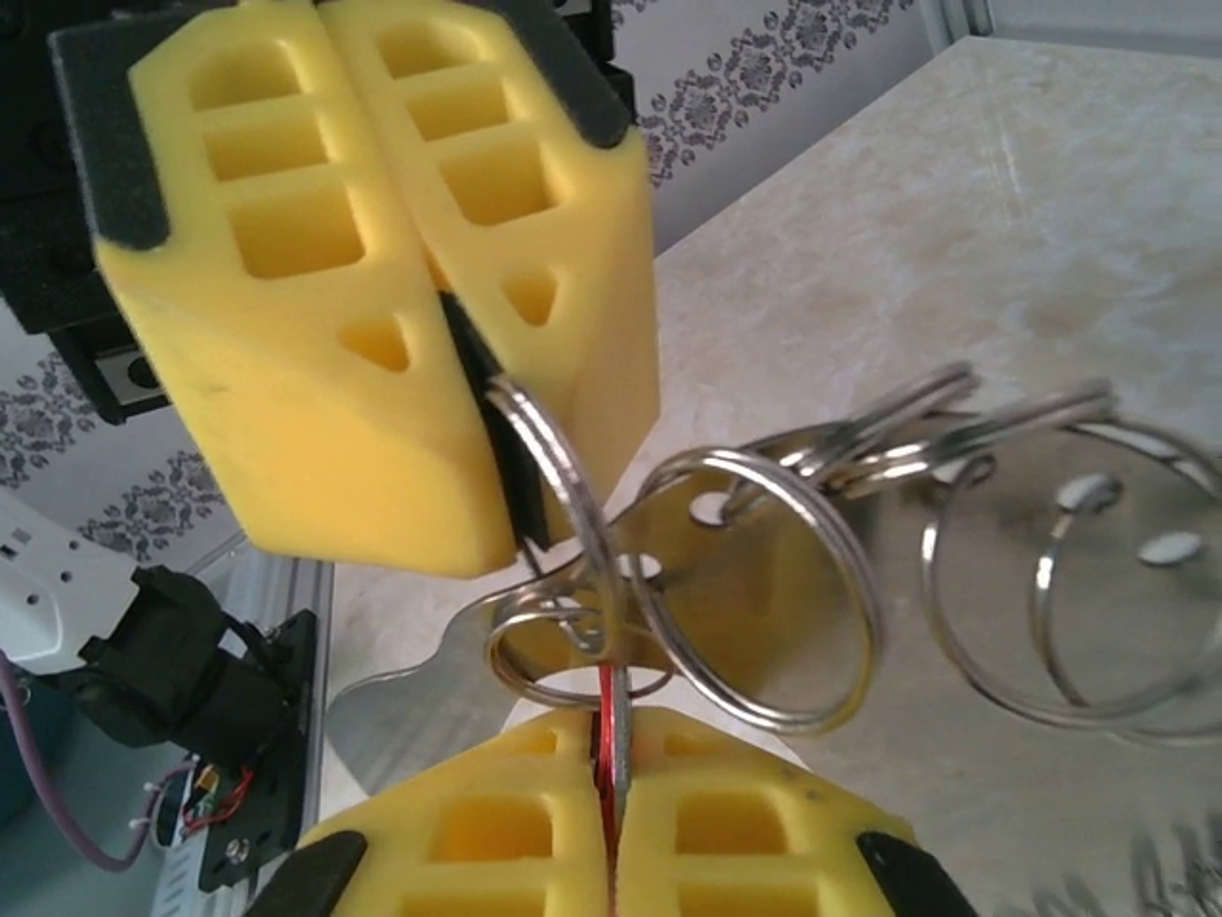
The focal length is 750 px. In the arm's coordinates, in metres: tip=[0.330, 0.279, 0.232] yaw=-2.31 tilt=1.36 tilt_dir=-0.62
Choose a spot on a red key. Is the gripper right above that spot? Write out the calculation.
Red key: pixel (611, 736)
Spot straight below the gripper: (616, 750)
Error right in the image: about 0.007 m
Error up in the image: about -0.008 m
Image right, in the arm's axes = (cos(yaw), sin(yaw)) = (cos(-2.31), sin(-2.31)) = (-0.674, -0.739)
Image up, in the arm's axes = (-sin(yaw), cos(yaw)) = (0.739, -0.674)
Move = error right * image right + error up * image up = 0.007 * (-0.674, -0.739) + (-0.008) * (0.739, -0.674) = (-0.011, 0.000) m
New position = tip + move = (0.330, 0.279) + (-0.011, 0.000) = (0.319, 0.279) m
Length of the move = sqrt((-0.011)^2 + 0.000^2) = 0.011 m
Lined up (within 0.02 m)? 0.011 < 0.02, so yes
